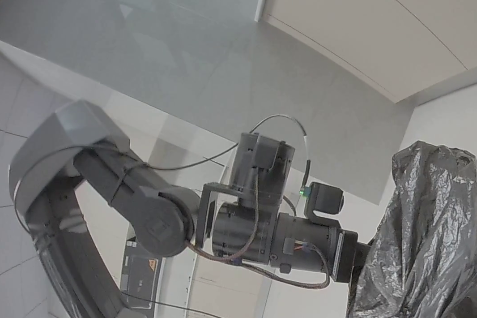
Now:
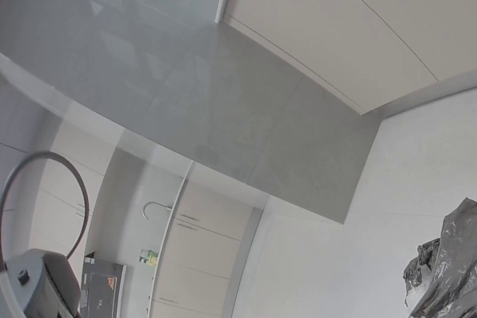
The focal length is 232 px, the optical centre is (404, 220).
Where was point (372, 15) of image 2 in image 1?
[403, 10]
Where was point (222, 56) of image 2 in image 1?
[264, 51]
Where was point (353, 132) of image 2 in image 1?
[387, 119]
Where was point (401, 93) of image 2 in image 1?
[432, 81]
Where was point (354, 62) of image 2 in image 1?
[387, 54]
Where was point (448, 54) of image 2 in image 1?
[475, 44]
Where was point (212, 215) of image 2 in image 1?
hidden
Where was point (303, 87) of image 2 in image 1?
[339, 78]
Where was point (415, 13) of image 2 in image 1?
[442, 7]
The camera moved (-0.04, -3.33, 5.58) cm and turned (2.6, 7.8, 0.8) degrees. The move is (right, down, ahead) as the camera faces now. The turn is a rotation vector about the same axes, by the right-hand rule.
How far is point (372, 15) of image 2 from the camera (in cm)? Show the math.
Match in image 1: (403, 10)
Lens distortion: too large to triangulate
Depth ≈ 47.5 cm
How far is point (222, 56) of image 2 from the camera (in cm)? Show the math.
Match in image 1: (264, 51)
Lens distortion: too large to triangulate
Depth ≈ 52.6 cm
